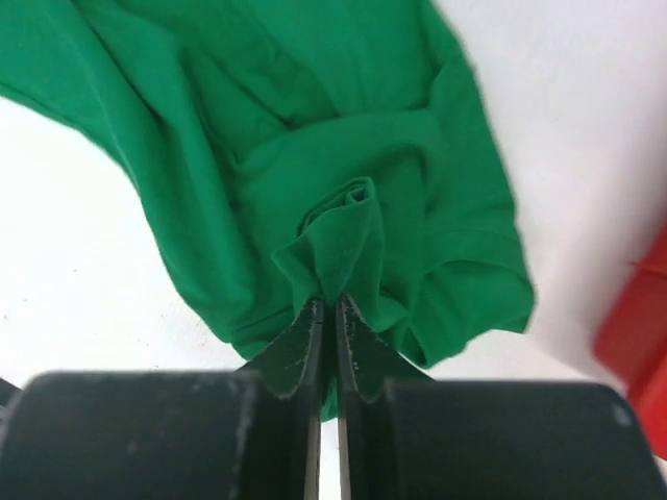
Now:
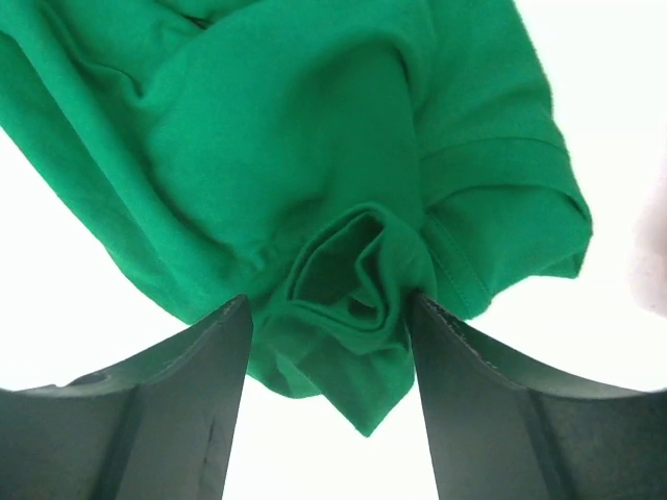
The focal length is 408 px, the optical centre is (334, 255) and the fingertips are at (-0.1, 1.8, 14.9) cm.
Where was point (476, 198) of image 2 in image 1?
[461, 269]
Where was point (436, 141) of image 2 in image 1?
[438, 226]
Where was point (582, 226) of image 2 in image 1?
[527, 297]
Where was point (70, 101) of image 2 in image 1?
[195, 155]
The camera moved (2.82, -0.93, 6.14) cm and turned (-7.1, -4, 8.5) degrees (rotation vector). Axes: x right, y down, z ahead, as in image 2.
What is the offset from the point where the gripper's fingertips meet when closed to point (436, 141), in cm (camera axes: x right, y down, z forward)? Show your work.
In image 1: (438, 226)
Lens distortion: small
With the camera's turn undone = (438, 226) rotated by (7.1, 4, -8.5) degrees = (462, 156)
Parallax in x = 462 - 436 = 26 px
Pixels from centre = 462 - 334 = 128 px
Depth = (focal length * move right - pixels from centre * move ahead) / parallax = (408 * 2.82 - 128 * 6.14) / 26 = (1150.56 - 785.92) / 26 = 364.64 / 26 = 14.0 cm
Right of the camera = (x - centre x) * depth / focal length = (436 - 334) * 14.0 / 408 = 3.5 cm
Down from the camera = (y - centre y) * depth / focal length = (141 - 255) * 14.0 / 408 = -3.9 cm
From the fingertips = (right, down, depth) - fingertips = (3.5, -3.9, 14.0) - (-0.1, 1.8, 14.9) = (3.6, -5.7, -0.9) cm
Would the fingertips close on that exact spot? no
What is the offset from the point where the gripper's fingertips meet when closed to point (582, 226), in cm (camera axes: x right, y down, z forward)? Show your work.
In image 1: (527, 297)
Lens distortion: small
With the camera's turn undone = (527, 297) rotated by (7.1, 4, -8.5) degrees = (563, 215)
Parallax in x = 563 - 582 = -19 px
Pixels from centre = 563 - 334 = 229 px
Depth = (focal length * move right - pixels from centre * move ahead) / parallax = (408 * 2.82 - 229 * 6.14) / (-19) = (1150.56 - 1406.06) / (-19) = -255.5 / (-19) = 13.4 cm
Right of the camera = (x - centre x) * depth / focal length = (582 - 334) * 13.4 / 408 = 8.1 cm
Down from the camera = (y - centre y) * depth / focal length = (226 - 255) * 13.4 / 408 = -1.0 cm
From the fingertips = (right, down, depth) - fingertips = (8.1, -1.0, 13.4) - (-0.1, 1.8, 14.9) = (8.2, -2.8, -1.5) cm
Would the fingertips close on that exact spot? no
